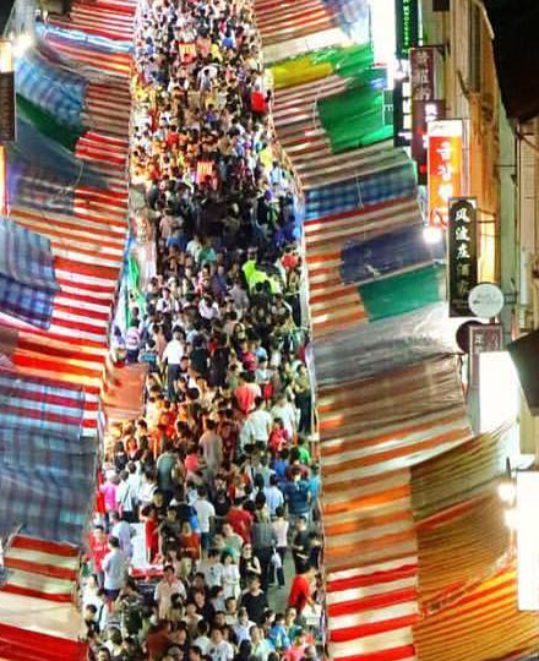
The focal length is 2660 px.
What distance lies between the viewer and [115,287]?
153 feet

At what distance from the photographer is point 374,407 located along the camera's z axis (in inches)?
1544

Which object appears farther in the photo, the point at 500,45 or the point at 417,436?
the point at 417,436

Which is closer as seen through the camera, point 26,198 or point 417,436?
point 417,436

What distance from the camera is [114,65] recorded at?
6204 cm

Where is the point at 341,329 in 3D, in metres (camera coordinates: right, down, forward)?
(1.16, -0.01, 43.16)

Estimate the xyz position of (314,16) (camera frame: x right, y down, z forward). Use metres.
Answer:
(1.03, -7.25, 61.87)

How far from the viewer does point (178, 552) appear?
131 feet

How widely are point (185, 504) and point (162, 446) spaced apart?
3228 millimetres

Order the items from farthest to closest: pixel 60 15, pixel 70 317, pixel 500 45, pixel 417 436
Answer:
pixel 60 15 → pixel 70 317 → pixel 417 436 → pixel 500 45

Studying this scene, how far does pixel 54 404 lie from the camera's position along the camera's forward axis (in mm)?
40578

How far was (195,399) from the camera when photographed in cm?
4623

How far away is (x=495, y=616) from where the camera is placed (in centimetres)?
2989

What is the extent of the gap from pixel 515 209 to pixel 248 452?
1122 cm

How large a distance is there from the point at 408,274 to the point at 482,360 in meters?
9.66

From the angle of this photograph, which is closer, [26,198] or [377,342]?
[377,342]

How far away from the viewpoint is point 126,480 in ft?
140

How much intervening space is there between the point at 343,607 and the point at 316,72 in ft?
88.4

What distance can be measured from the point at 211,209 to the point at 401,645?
92.3ft

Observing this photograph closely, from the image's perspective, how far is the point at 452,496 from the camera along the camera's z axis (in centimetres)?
3426

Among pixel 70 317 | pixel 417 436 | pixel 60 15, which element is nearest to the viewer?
pixel 417 436

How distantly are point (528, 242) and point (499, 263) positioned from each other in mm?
4802

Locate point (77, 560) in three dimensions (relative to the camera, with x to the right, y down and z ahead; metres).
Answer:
(-2.51, 3.01, 34.72)
